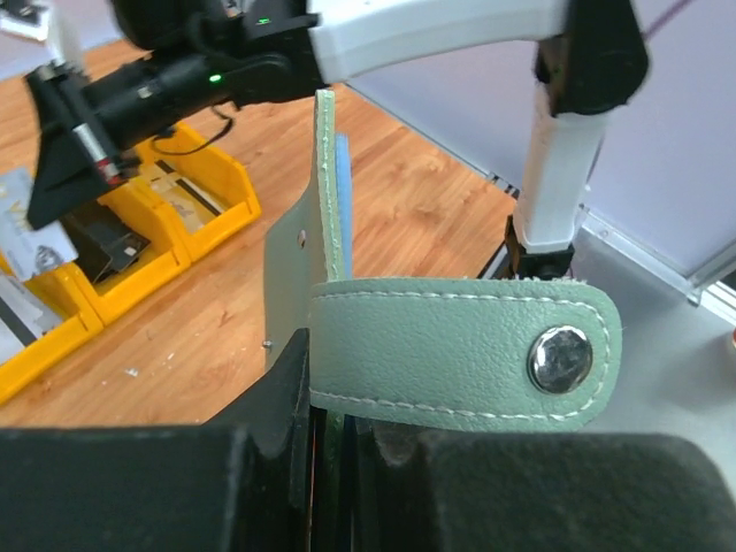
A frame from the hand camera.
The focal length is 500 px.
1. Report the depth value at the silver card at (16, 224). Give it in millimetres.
396 millimetres, roughly.
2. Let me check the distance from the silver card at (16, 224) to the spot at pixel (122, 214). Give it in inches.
About 7.1 inches.
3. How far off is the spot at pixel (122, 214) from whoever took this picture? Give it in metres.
Its depth is about 0.573 metres.
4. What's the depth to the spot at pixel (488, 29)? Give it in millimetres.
Somewhere near 365 millimetres.
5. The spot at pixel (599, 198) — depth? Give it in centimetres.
Close to 88.1 centimetres.
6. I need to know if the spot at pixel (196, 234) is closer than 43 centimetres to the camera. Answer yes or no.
No
